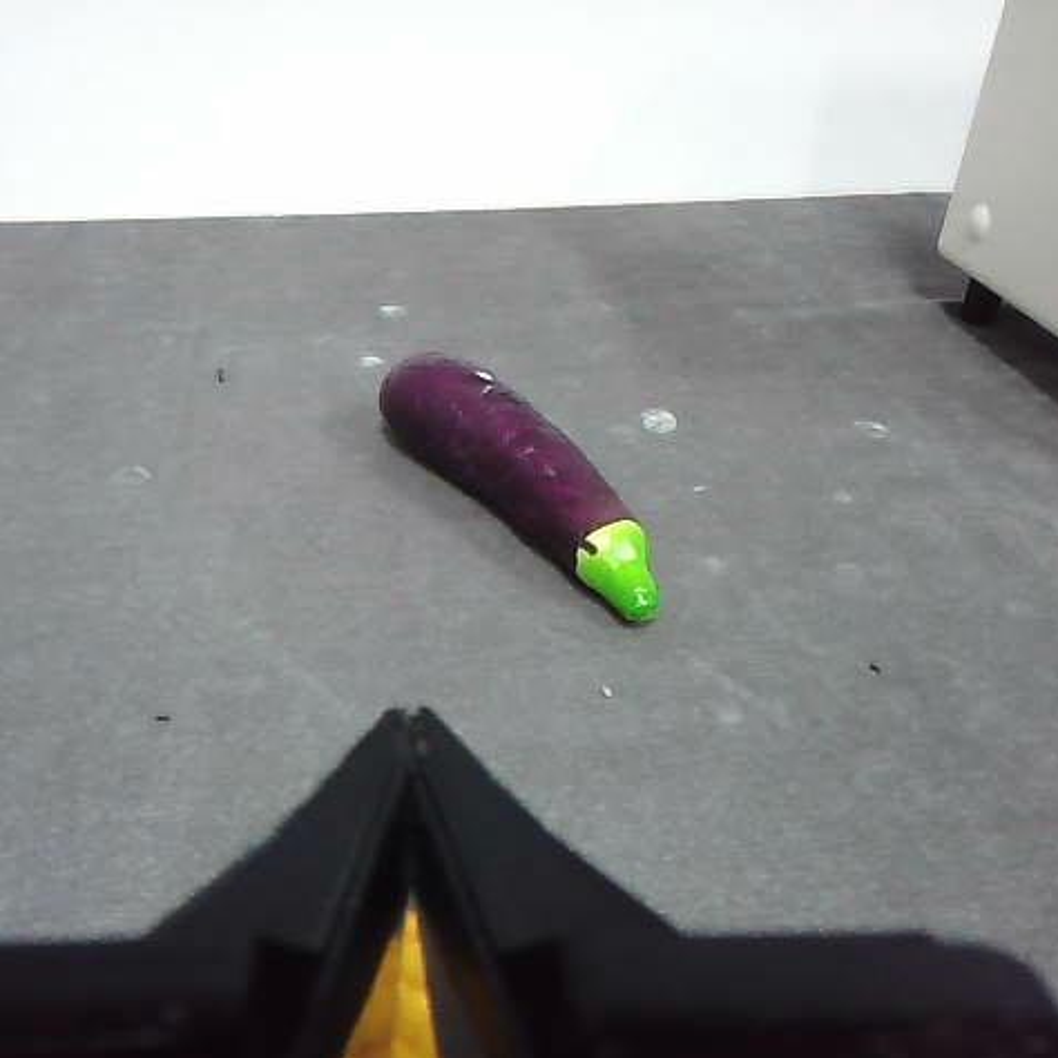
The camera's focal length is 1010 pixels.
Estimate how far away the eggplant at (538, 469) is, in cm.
38.2
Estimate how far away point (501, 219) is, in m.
0.72
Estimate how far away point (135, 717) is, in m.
0.30
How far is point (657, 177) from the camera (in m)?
0.73
